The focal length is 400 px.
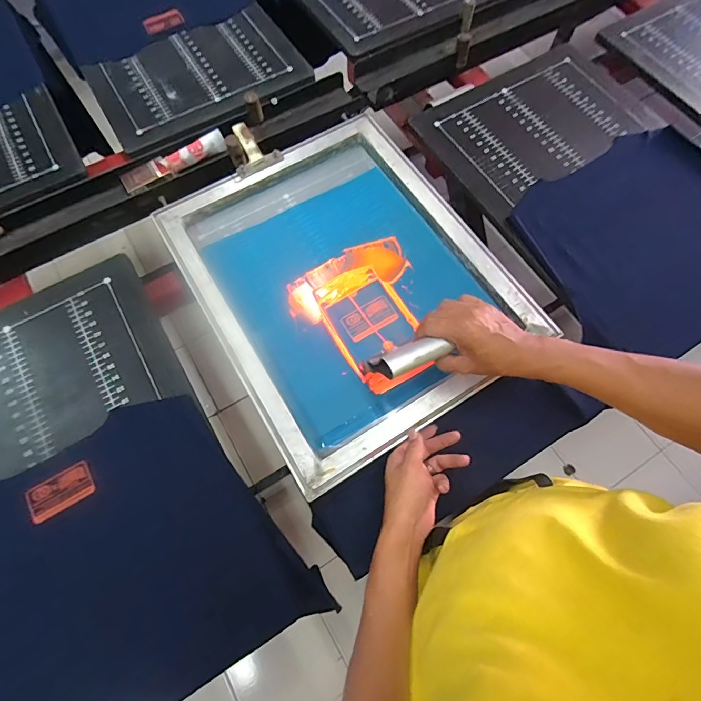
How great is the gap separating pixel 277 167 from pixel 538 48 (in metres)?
1.756

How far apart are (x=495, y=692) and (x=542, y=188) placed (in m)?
0.695

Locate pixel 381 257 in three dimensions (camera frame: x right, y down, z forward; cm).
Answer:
(4.9, -14.9, 64.1)

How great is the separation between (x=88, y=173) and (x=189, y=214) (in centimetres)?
23.9

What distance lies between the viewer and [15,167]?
0.709 metres

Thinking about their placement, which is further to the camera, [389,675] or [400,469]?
[400,469]

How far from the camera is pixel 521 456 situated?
0.629 meters

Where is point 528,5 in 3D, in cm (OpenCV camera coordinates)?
(41.3, -80.0, 93.3)

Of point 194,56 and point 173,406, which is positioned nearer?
point 173,406

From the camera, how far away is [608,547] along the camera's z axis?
268 mm

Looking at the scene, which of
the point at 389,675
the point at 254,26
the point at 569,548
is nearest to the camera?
the point at 569,548

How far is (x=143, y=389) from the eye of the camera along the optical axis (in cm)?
57.7

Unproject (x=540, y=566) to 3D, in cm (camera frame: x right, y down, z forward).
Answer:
(13.8, 15.7, 29.2)

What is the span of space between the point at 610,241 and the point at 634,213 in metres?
0.111

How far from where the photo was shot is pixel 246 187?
0.673 metres

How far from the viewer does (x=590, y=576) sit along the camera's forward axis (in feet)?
0.840

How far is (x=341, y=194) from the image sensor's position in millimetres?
698

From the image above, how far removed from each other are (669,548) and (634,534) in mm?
28

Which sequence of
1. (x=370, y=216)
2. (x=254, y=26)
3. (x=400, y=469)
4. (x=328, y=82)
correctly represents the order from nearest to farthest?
(x=400, y=469) < (x=370, y=216) < (x=328, y=82) < (x=254, y=26)

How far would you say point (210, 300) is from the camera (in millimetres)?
600

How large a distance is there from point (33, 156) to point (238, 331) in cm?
53.0

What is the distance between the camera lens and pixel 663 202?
83.3 cm

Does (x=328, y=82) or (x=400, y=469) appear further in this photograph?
(x=328, y=82)
